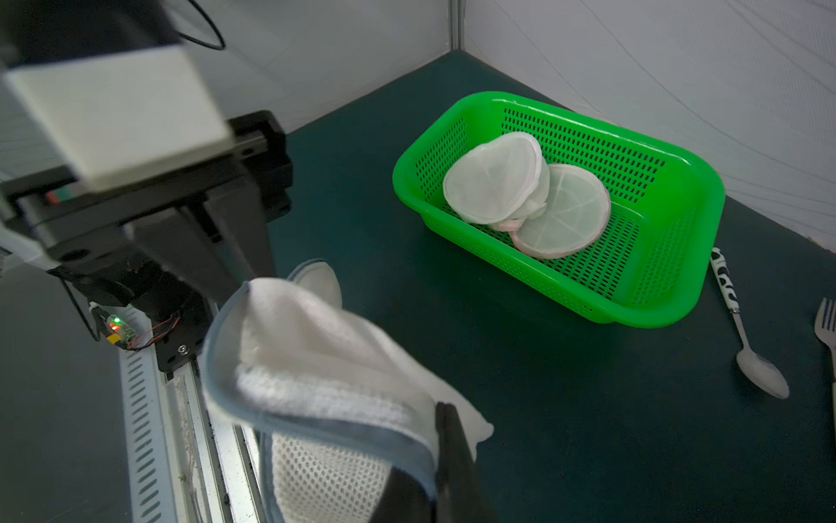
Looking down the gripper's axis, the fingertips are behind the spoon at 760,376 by 7 inches.
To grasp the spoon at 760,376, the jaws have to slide right.
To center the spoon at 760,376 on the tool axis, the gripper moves 14 inches right and 7 inches down.
